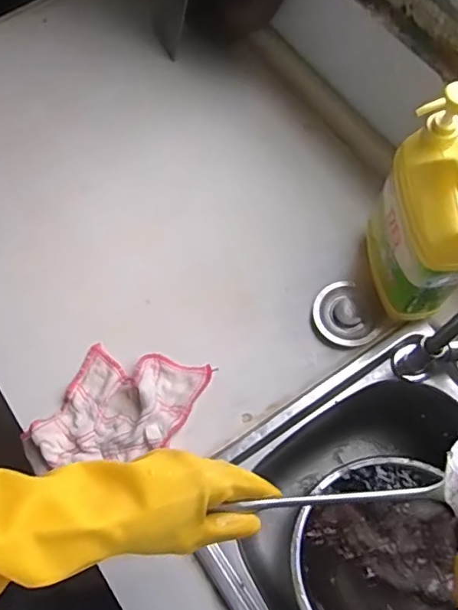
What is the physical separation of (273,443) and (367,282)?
231 mm

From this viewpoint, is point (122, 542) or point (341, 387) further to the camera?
point (341, 387)

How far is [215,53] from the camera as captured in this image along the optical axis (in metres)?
0.84

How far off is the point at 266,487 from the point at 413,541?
0.35m

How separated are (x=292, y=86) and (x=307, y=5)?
111 mm

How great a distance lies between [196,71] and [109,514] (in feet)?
2.30

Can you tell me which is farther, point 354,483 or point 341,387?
point 354,483

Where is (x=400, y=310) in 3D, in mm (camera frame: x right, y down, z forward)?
(196, 7, 646)

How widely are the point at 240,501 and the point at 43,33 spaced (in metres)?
0.82

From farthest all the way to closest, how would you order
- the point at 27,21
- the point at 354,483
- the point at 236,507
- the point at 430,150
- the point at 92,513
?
the point at 27,21 > the point at 354,483 > the point at 430,150 > the point at 236,507 > the point at 92,513

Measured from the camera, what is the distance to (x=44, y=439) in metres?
0.62

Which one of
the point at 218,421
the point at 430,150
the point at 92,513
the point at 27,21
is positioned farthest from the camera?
the point at 27,21

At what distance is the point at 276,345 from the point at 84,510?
1.174ft

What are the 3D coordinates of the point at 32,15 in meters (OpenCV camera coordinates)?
(-0.317, -0.464, 0.913)

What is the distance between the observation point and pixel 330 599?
2.148 feet

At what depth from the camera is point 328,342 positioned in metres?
0.67

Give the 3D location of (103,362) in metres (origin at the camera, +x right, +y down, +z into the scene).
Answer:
(-0.151, 0.070, 0.667)

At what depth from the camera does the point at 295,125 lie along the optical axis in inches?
33.50

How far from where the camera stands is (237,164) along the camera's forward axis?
90.8cm

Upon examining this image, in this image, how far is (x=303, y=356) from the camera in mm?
667

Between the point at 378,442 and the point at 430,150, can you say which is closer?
the point at 430,150

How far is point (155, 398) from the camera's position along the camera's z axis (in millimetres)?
639

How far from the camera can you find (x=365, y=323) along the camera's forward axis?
0.68 metres
